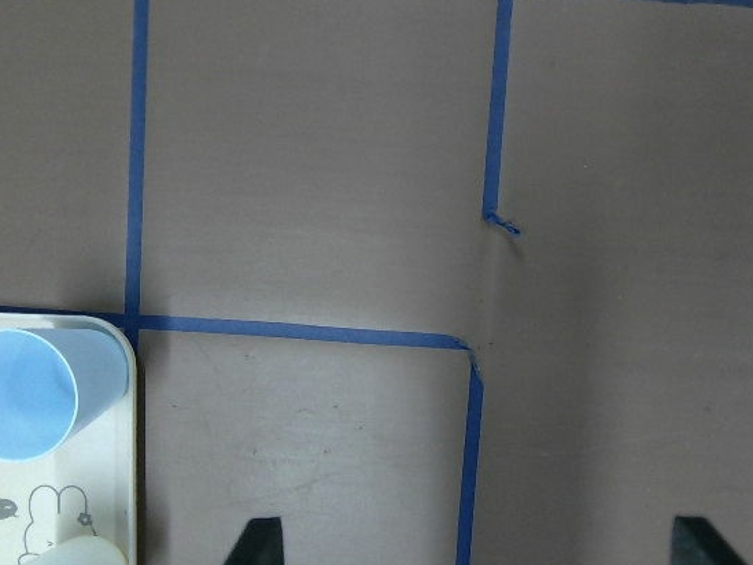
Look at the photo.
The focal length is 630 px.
<question>Check whether the blue cup near (34, 394) sits less than 90 centimetres away from the jaw tips. Yes or no?</question>
<answer>yes</answer>
